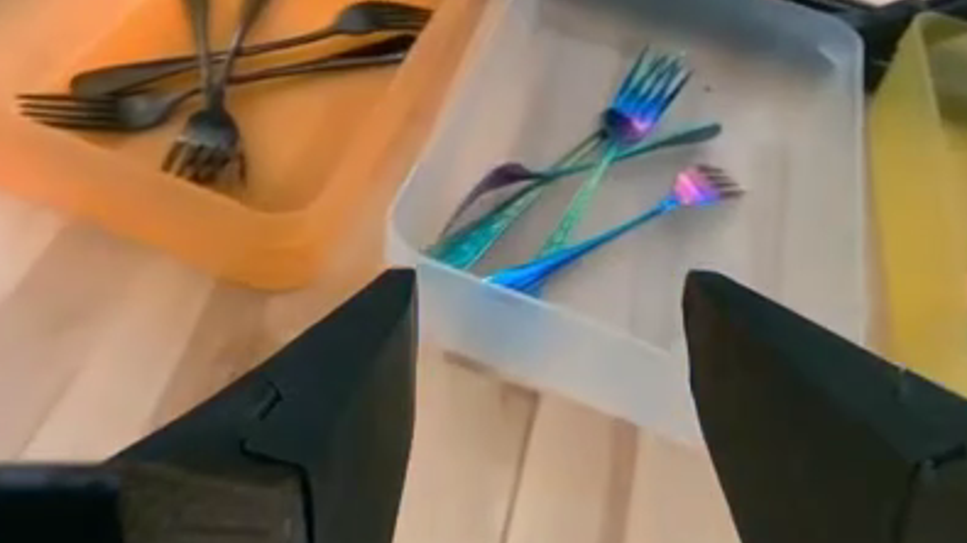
Approach-axis distance from fingertips to the orange tray at [13, 84], please. I need it in centimetres.
26.3
Lateral shift needed to align the end effector with the orange tray at [13, 84]? I need it in centimetres. Count left as positive.
23.1
